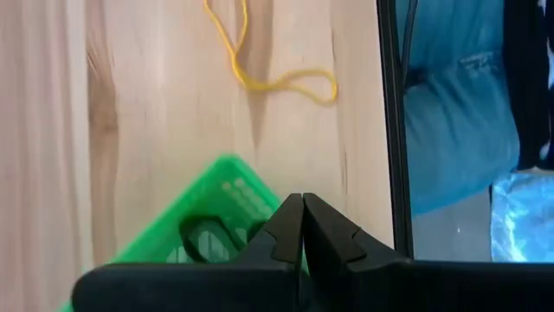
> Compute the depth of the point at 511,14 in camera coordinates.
0.449 m.
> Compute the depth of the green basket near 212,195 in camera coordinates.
0.185 m.
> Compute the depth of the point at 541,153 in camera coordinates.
0.457 m.
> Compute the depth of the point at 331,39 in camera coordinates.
0.232 m.
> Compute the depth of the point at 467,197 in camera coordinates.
0.484 m.
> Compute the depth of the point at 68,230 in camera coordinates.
0.160 m.
